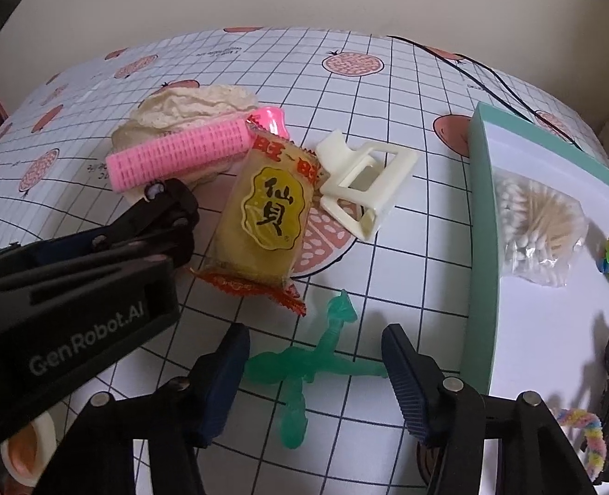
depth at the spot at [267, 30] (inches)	12.7
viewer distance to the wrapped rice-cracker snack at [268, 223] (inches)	4.6
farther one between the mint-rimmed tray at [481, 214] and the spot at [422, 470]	mint-rimmed tray at [481, 214]
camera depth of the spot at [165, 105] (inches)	6.2
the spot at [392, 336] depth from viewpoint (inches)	3.9
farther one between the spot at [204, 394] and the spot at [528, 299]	spot at [528, 299]
